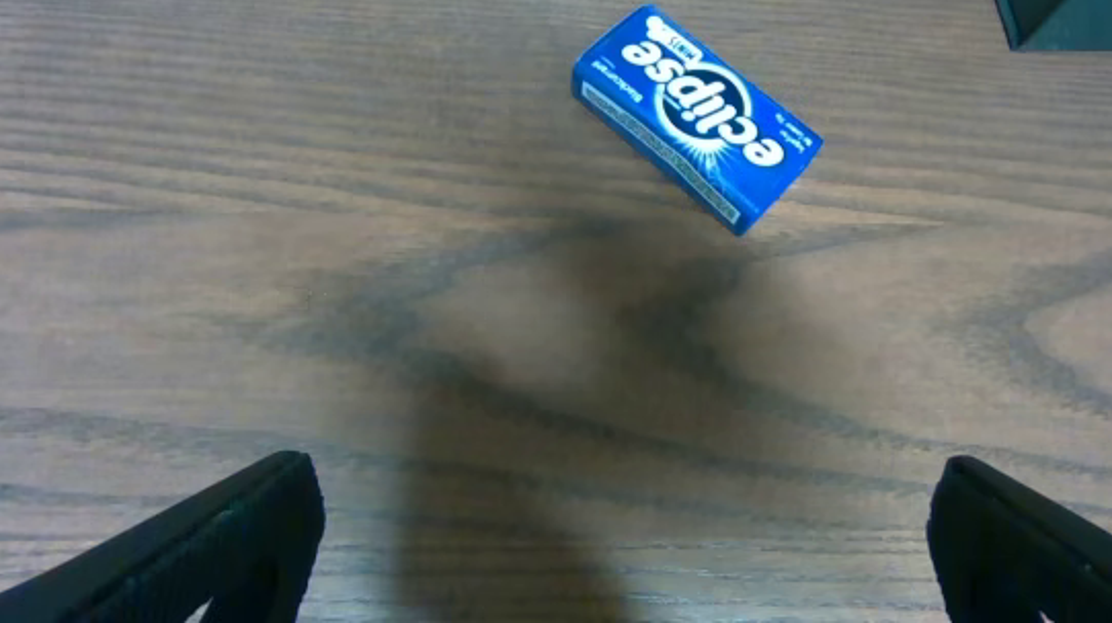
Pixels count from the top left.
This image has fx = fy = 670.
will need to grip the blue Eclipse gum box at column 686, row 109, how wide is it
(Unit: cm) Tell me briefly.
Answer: About 4 cm.
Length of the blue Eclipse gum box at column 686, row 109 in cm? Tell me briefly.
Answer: Roughly 8 cm at its longest.
